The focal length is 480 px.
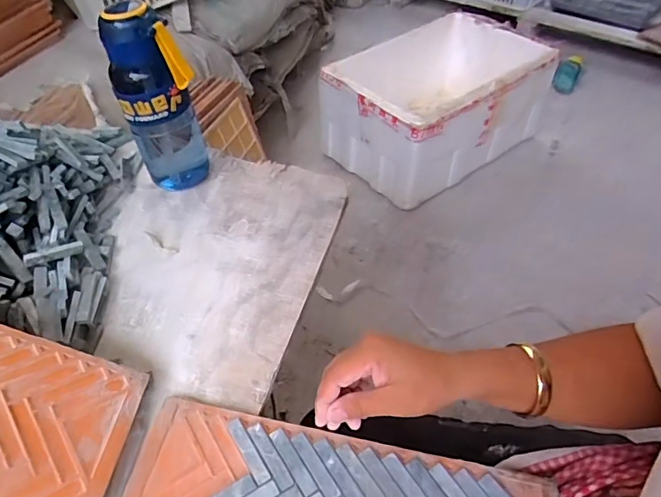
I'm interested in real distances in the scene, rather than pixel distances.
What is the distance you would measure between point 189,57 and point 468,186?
2.444ft

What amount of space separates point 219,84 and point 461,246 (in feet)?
2.193

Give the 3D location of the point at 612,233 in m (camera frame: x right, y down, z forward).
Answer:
(0.683, -0.033, 1.226)

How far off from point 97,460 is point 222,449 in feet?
0.342

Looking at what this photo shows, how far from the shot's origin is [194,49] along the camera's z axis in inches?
43.76

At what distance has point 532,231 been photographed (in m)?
1.200

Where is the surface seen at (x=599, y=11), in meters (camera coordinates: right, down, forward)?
(0.886, -0.782, 1.705)

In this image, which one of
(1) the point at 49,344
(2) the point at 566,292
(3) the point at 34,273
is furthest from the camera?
(2) the point at 566,292

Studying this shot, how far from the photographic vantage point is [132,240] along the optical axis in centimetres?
58.8

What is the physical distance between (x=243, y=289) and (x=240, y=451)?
0.610 feet

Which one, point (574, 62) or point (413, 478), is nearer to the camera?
point (413, 478)

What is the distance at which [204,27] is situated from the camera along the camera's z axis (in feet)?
3.813

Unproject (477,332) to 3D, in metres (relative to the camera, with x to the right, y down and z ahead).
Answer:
(0.305, 0.177, 1.027)

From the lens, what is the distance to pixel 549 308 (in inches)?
42.02

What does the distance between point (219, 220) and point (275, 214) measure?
0.241 feet

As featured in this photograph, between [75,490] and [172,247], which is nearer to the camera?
[75,490]

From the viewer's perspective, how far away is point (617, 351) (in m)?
0.408

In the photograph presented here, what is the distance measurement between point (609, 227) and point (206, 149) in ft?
3.358

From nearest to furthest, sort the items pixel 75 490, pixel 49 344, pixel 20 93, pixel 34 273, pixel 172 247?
pixel 75 490 → pixel 49 344 → pixel 34 273 → pixel 172 247 → pixel 20 93

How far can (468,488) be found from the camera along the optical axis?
1.336 ft

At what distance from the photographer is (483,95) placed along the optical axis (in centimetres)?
119.6

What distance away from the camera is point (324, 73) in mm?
1284

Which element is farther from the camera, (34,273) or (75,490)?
(34,273)
